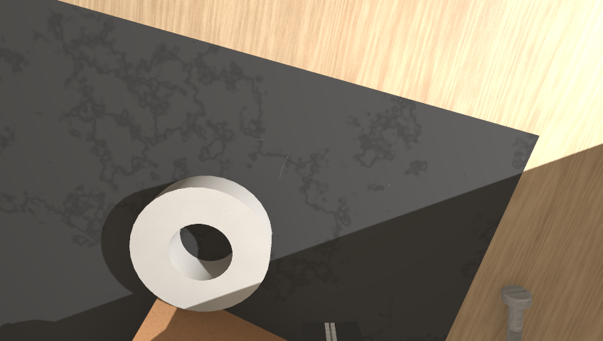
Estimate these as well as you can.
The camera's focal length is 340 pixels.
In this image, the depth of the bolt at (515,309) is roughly 19.9 centimeters.
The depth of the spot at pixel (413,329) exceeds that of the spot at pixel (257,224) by 4.4 centimeters.
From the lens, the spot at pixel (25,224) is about 18.6 centimeters away.
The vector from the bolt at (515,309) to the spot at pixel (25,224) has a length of 27.9 centimeters.
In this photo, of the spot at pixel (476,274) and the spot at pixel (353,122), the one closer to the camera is the spot at pixel (353,122).
